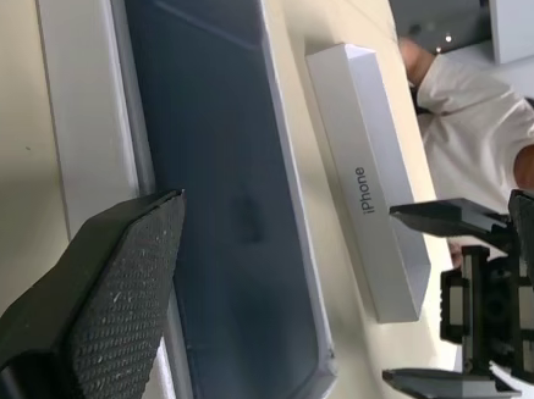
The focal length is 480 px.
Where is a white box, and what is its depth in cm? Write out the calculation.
Pixel: (346, 76)
Edge pixels: (338, 45), (412, 319)
Apparent span = √((412 − 338)² + (319 − 45)²) = 284 px
Real span ≈ 20.0 cm
Distance from the camera = focal length × real span ÷ apparent span = 480 × 20.0 ÷ 284 = 33.8 cm
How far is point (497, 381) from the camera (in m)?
0.221
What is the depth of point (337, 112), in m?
0.329
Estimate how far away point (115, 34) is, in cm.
11.0
